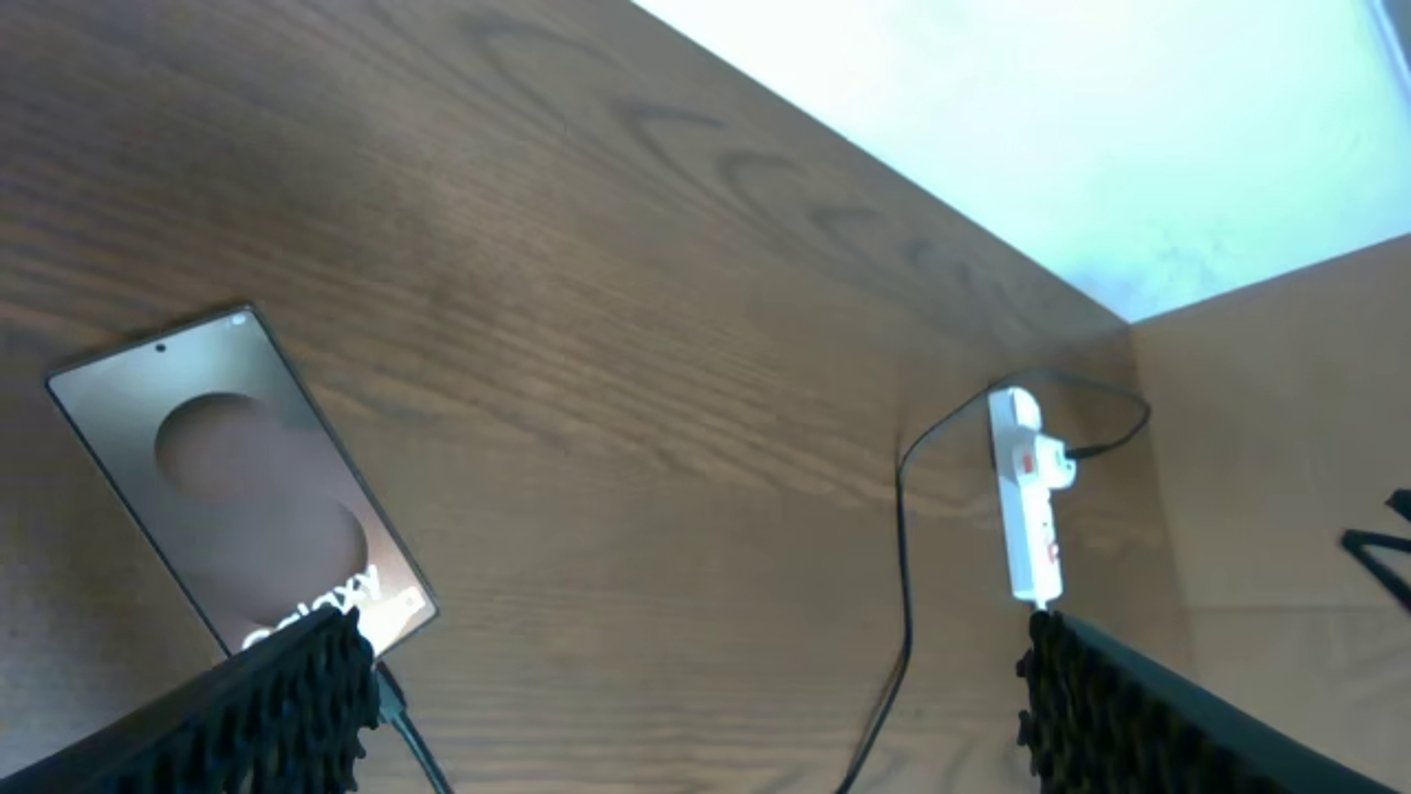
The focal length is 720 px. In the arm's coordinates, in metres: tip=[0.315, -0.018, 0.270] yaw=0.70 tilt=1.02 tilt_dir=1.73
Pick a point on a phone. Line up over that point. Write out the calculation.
Phone: pixel (188, 406)
Where the gripper would land: (275, 660)
Offset right in the picture ≈ -0.053 m
Offset up in the picture ≈ 0.097 m
Picture right, in the arm's axes = (cos(yaw), sin(yaw)) = (cos(0.70), sin(0.70)) = (0.765, 0.644)
Picture up, in the arm's axes = (-sin(yaw), cos(yaw)) = (-0.644, 0.765)
Move = offset right × picture right + offset up × picture up = -0.053 × (0.765, 0.644) + 0.097 × (-0.644, 0.765) = (-0.103, 0.040) m
New position = tip + move = (0.315, -0.018) + (-0.103, 0.040) = (0.212, 0.022) m
Distance to move = √((-0.103)² + 0.040²) = 0.110 m
Lined up before moving (within 0.02 m)? 0.110 ≥ 0.02, so no
